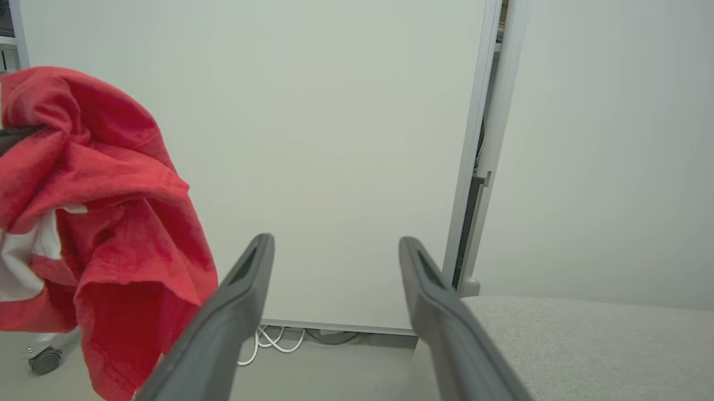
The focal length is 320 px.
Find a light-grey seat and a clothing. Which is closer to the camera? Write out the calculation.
Light-grey seat: at (634, 373), depth ≈ 31.8 cm
Clothing: at (69, 244), depth ≈ 17.1 cm
Comparison: 17.1 < 31.8
Closer to the camera: clothing
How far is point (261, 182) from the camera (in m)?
0.723
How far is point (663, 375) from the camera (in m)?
0.313
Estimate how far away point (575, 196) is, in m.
0.677
